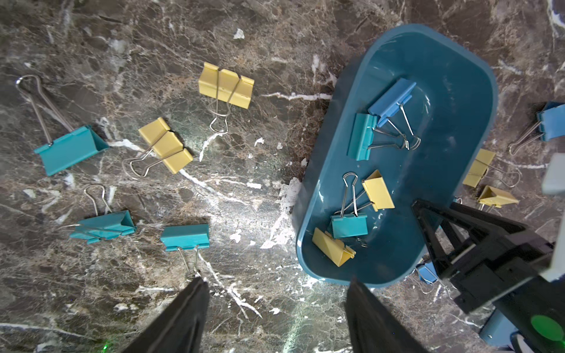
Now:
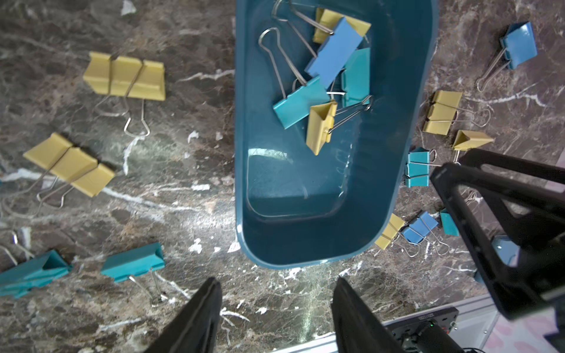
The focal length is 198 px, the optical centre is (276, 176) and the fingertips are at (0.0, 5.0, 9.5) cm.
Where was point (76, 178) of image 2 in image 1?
[167, 156]
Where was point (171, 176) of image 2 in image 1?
[233, 171]
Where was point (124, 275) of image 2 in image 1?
[174, 246]
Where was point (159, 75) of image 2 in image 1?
[250, 89]
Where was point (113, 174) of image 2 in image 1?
[191, 159]
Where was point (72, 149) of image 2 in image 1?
[169, 132]
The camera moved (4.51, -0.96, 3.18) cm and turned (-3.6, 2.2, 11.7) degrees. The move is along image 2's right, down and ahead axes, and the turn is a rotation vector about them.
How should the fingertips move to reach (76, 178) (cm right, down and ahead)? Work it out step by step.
Match in image 1: (167, 156)
Lens distortion: small
Corrected for the turn = (167, 156) rotated by (3.6, -2.2, -11.7) degrees = (153, 167)
Parallax in x = 153 - 76 = 77 px
Pixels from centre = 153 - 276 = -123 px
Depth = (focal length * move right - pixels from centre * move ahead) / parallax = (198 * 4.51 - (-123) * 3.18) / 77 = (892.98 - (-391.14)) / 77 = 1284.12 / 77 = 16.7 cm
Right of the camera = (x - centre x) * depth / focal length = (76 - 276) * 16.7 / 198 = -16.9 cm
Down from the camera = (y - centre y) * depth / focal length = (178 - 176) * 16.7 / 198 = 0.2 cm
Offset = (right, down, depth) - fingertips = (-16.9, 0.2, 16.7) - (0.0, 5.0, 9.5) = (-16.9, -4.8, 7.2) cm
If I closed now, would that point be between the fingertips? no
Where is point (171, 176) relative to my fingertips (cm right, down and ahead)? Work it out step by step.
Match in image 1: (233, 171)
Lens distortion: small
Corrected for the turn = (233, 171) rotated by (3.6, -2.2, -11.7) degrees = (224, 168)
Parallax in x = 224 - 171 = 53 px
Pixels from centre = 224 - 276 = -52 px
Depth = (focal length * move right - pixels from centre * move ahead) / parallax = (198 * 4.51 - (-52) * 3.18) / 53 = (892.98 - (-165.36)) / 53 = 1058.34 / 53 = 20.0 cm
Right of the camera = (x - centre x) * depth / focal length = (171 - 276) * 20.0 / 198 = -10.6 cm
Down from the camera = (y - centre y) * depth / focal length = (176 - 176) * 20.0 / 198 = 0.0 cm
Offset = (right, down, depth) - fingertips = (-10.6, 0.0, 20.0) - (0.0, 5.0, 9.5) = (-10.6, -5.0, 10.5) cm
If I closed now, would that point be between the fingertips? no
